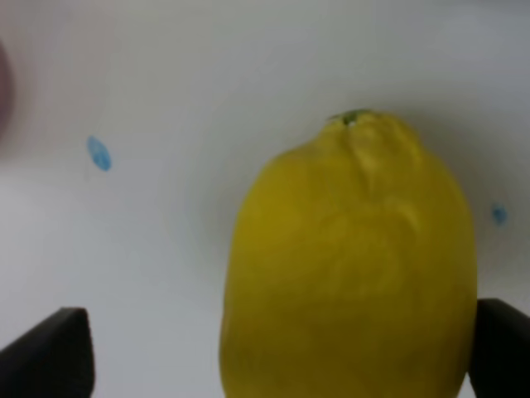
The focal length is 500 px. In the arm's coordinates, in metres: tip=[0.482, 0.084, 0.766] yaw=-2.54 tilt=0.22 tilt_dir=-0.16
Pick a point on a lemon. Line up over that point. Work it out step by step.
Lemon: at (351, 274)
Spot straight below the gripper: (284, 330)
Gap right in the picture ≈ 0.015 m
Gap up in the picture ≈ 0.019 m
Picture right, in the arm's axes = (cos(yaw), sin(yaw)) = (cos(-2.54), sin(-2.54)) = (-0.824, -0.566)
Picture up, in the arm's axes = (-sin(yaw), cos(yaw)) = (0.566, -0.824)
Move = gap right · picture right + gap up · picture up = 0.015 · (-0.824, -0.566) + 0.019 · (0.566, -0.824) = (-0.002, -0.024) m
New position = tip + move = (0.482, 0.084) + (-0.002, -0.024) = (0.480, 0.060) m
Distance to move = √((-0.002)² + (-0.024)²) = 0.024 m
Lined up before moving (within 0.02 m)? 0.024 ≥ 0.02, so no
